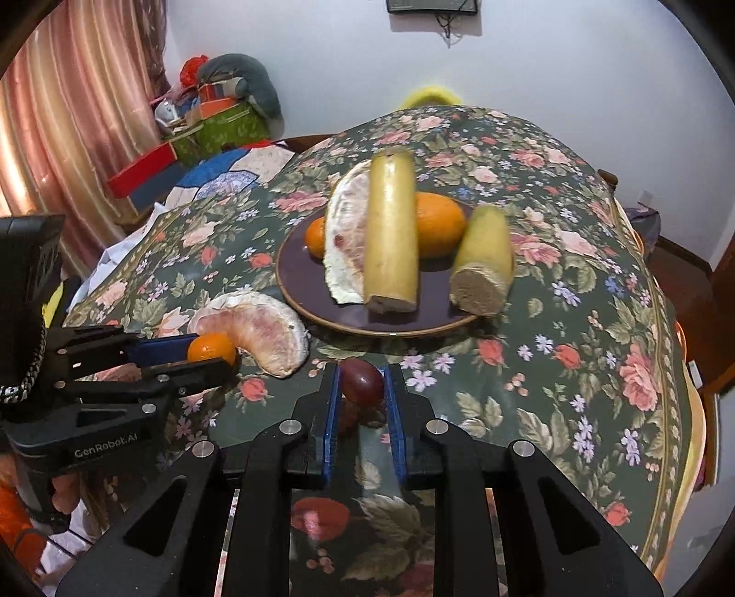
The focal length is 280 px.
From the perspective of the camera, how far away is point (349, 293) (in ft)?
0.652

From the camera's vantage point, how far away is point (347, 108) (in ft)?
4.090

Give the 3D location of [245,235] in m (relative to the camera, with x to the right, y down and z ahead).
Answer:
(-0.118, -0.072, 0.276)

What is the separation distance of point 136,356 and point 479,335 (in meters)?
0.226

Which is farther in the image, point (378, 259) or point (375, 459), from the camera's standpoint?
point (378, 259)

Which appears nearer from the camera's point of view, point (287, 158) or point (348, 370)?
point (348, 370)

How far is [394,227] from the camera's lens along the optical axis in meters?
0.165

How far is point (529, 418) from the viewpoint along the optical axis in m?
0.131

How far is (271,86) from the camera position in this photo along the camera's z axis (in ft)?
3.920

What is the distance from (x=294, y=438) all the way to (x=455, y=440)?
1.79 inches

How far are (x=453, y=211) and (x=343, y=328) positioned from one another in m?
0.121

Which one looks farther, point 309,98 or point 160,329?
point 309,98

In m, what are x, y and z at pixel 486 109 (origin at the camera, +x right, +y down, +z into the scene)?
(0.280, -0.429, 0.469)

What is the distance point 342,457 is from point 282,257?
163 millimetres

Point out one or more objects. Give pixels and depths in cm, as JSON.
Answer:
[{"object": "peeled pomelo segment", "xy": [262, 329], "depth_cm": 18.3}, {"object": "small mandarin", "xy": [212, 347], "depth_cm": 16.4}, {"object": "pomelo wedge", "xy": [347, 239], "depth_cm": 19.5}, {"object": "dark red grape", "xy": [362, 380], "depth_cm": 11.4}, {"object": "dark plate", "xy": [299, 276], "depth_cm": 21.7}, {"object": "floral tablecloth", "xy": [574, 322], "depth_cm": 17.0}]

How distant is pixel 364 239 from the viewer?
0.196 meters

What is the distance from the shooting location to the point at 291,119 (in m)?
1.395

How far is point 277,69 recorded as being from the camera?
1.132 meters
